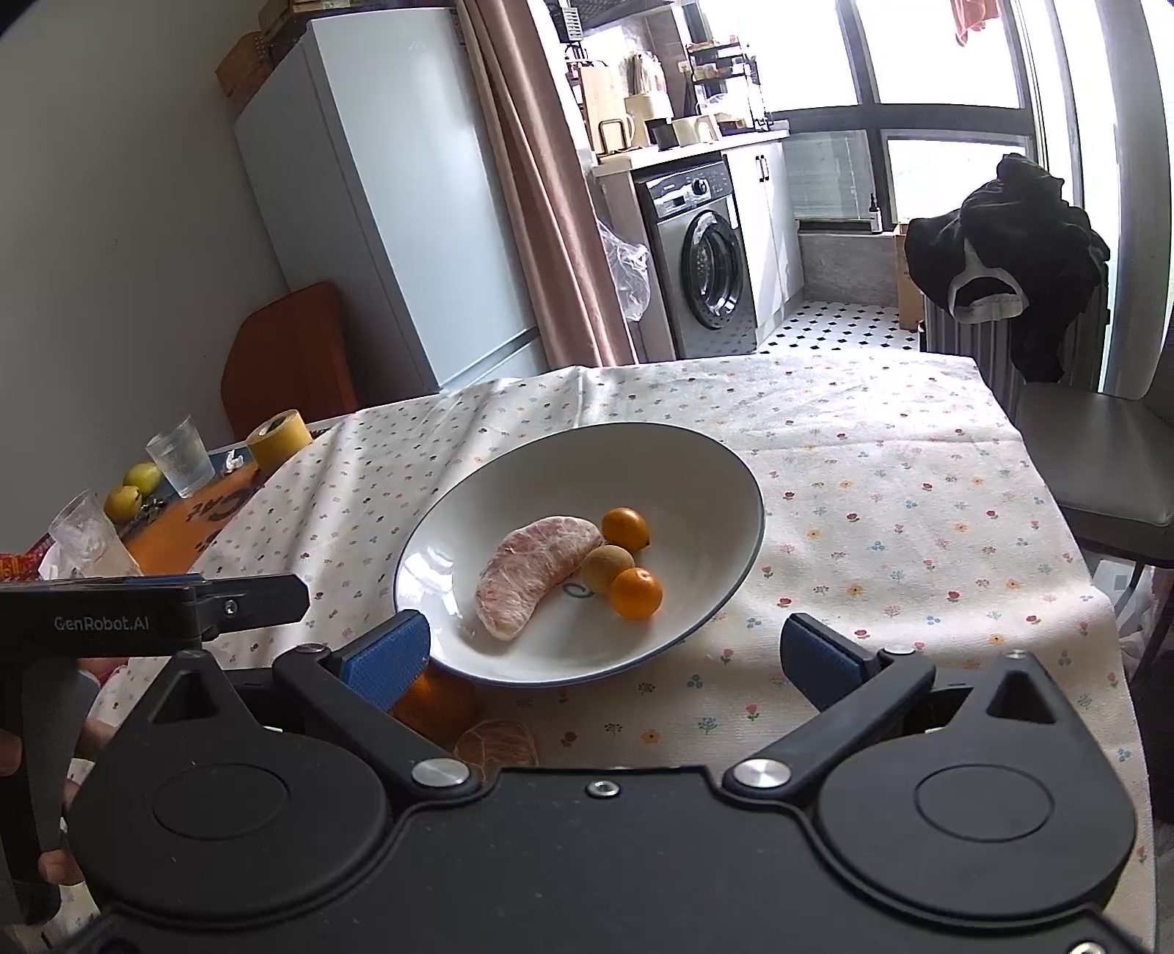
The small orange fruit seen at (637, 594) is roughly 26 millimetres across.
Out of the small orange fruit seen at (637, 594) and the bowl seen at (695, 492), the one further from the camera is the bowl.
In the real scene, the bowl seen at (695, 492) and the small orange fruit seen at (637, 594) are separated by 89 millimetres, point to point.
